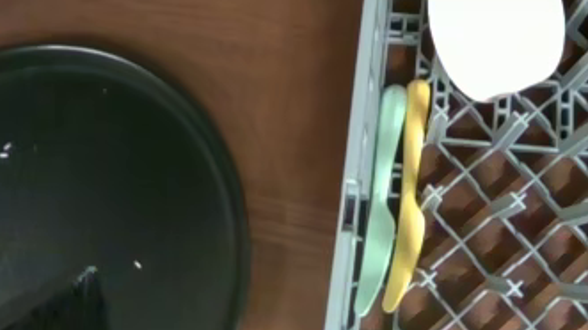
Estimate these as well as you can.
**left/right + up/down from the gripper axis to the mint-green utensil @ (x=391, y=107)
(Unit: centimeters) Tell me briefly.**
Shift 1.2 cm right and 12.9 cm down.

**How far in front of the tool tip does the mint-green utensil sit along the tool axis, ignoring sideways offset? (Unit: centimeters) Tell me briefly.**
Roughly 33.3 cm.

